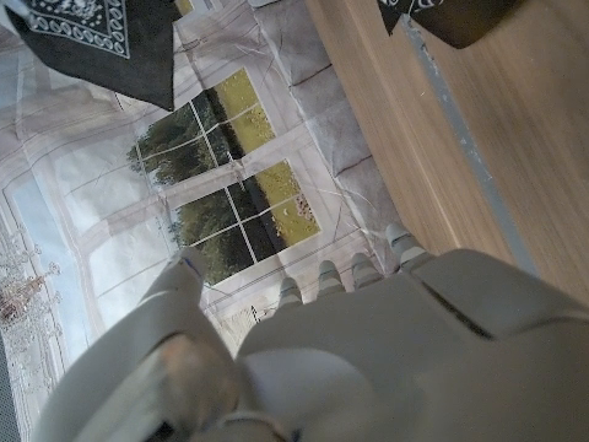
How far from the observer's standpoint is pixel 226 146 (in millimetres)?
532

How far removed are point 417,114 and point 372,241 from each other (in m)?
0.229

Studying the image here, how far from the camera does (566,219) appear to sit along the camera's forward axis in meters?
0.167

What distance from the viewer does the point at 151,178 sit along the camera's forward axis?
1.668 ft

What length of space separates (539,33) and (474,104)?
0.064 meters

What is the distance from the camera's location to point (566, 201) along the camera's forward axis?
0.162m

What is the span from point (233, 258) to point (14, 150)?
519 millimetres

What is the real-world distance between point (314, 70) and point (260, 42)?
12.9 centimetres

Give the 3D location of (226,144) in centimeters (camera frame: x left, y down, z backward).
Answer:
(13.4, -13.7, -53.3)

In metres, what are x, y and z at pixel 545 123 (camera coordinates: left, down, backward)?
(-0.140, -0.050, -0.157)

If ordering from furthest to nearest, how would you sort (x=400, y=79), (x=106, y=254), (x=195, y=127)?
(x=195, y=127) > (x=106, y=254) > (x=400, y=79)

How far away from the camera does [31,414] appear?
1.701 feet

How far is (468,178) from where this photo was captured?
24.6cm

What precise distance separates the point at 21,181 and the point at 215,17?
1.659ft

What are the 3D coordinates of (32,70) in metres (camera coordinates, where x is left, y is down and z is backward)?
(0.606, -0.318, -0.628)

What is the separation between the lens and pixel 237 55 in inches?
22.02

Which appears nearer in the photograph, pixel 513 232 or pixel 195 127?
pixel 513 232

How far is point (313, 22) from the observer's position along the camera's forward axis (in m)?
0.527

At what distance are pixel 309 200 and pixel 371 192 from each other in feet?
0.361

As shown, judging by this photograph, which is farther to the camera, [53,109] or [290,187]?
[53,109]

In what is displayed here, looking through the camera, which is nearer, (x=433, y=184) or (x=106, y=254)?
(x=433, y=184)

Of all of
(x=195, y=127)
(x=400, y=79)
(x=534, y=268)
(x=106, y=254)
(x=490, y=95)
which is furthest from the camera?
(x=195, y=127)

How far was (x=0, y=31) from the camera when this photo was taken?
689mm
